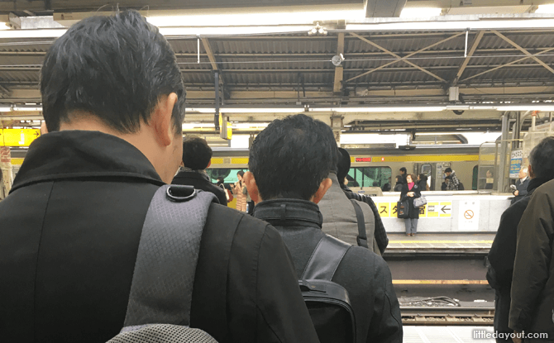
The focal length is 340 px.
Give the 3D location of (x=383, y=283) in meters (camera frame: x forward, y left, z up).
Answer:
(1.03, -0.32, -0.34)

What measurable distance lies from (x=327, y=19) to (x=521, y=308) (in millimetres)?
2703

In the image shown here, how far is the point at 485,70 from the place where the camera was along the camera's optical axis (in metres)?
8.62

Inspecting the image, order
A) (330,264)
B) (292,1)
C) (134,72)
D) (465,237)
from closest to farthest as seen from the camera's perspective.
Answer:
(134,72) < (330,264) < (292,1) < (465,237)

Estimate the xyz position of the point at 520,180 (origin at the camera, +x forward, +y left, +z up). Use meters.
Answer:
(7.64, -5.48, -0.20)

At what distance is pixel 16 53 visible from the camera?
25.6 ft

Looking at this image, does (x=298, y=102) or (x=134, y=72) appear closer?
(x=134, y=72)

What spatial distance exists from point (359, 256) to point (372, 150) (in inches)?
443

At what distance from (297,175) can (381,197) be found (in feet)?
26.3

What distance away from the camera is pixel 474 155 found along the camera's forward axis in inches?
469

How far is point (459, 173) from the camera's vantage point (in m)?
11.8

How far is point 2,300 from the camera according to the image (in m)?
0.48

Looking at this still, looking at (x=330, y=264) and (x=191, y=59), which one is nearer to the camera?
(x=330, y=264)

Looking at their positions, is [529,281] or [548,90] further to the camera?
[548,90]

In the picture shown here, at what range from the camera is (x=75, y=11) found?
3496 mm

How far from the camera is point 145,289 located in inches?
17.1

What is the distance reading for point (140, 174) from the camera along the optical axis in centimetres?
54

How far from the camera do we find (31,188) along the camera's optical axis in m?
0.52

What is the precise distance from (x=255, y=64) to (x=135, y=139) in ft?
27.5

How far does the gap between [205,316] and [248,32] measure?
3495 mm

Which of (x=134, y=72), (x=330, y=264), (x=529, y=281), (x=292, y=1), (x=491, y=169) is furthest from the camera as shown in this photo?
(x=491, y=169)

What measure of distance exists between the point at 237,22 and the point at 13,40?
621 cm

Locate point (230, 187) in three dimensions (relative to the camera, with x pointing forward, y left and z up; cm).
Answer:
(1093, 150, -51)
